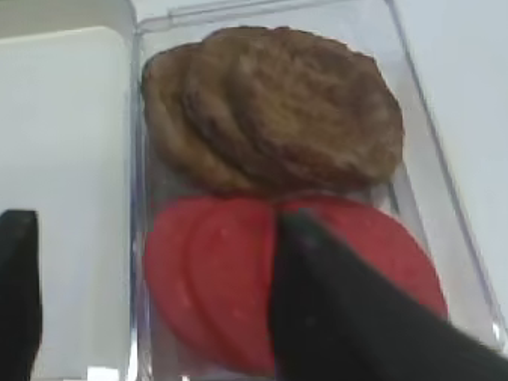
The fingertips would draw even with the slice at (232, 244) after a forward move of 164 millimeters.
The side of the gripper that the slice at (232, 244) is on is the right.
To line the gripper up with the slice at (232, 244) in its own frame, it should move 33 millimeters to the right and 98 millimeters down.
